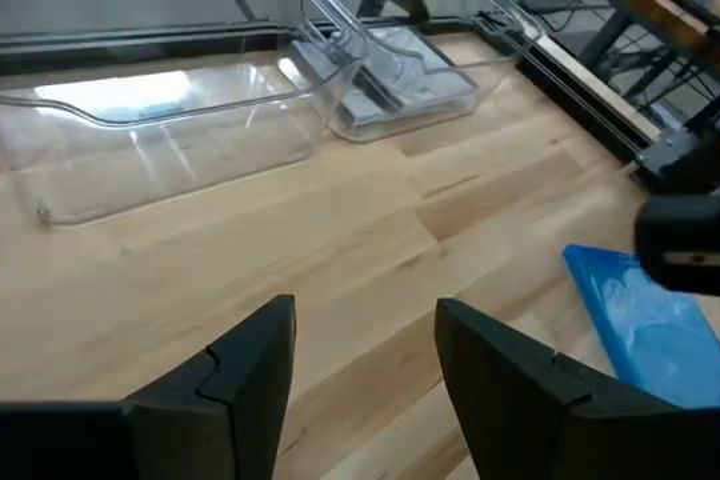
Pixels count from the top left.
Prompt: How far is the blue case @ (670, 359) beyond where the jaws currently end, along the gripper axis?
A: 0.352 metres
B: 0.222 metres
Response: B

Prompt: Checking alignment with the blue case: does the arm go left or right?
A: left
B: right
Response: B

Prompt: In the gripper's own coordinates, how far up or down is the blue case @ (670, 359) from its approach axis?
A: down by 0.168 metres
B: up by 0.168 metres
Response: A

